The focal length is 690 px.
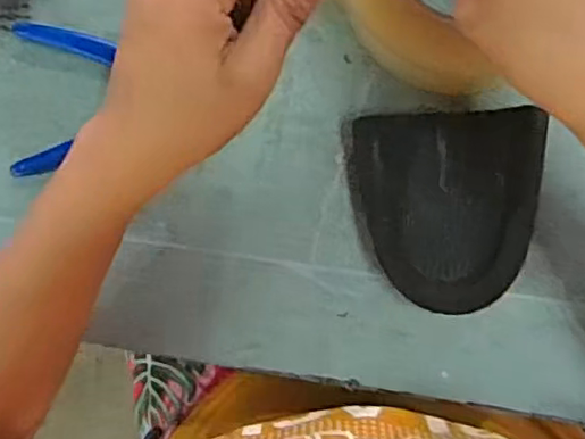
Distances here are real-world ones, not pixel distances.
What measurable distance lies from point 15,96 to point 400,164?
23.6cm

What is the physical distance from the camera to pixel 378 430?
346 millimetres

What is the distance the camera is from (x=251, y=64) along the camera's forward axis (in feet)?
0.864

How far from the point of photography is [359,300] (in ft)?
1.289

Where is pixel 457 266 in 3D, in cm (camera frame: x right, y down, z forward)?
(8.7, 2.5, 36.5)

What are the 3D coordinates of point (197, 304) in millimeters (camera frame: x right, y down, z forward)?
(-56, 50, 412)

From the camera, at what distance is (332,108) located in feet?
1.292

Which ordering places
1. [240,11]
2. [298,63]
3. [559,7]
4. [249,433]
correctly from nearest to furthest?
[559,7]
[240,11]
[249,433]
[298,63]

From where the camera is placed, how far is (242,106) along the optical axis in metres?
0.272

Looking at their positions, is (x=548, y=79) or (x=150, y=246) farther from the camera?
(x=150, y=246)

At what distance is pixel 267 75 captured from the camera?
0.269 metres

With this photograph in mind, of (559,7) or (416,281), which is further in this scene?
(416,281)

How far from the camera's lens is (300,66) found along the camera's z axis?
15.67 inches

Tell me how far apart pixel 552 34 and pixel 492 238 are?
15.3cm

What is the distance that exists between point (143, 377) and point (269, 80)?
375mm

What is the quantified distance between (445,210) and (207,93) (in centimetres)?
15.5

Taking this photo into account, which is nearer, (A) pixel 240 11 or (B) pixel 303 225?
(A) pixel 240 11

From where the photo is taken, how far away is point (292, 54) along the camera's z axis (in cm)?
39.8

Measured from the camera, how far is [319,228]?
398 mm

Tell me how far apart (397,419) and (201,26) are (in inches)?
8.89

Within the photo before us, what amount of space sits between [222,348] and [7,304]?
0.408ft

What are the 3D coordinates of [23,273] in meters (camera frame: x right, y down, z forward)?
(-0.125, 0.025, 0.326)

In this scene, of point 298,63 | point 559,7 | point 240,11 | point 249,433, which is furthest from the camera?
point 298,63
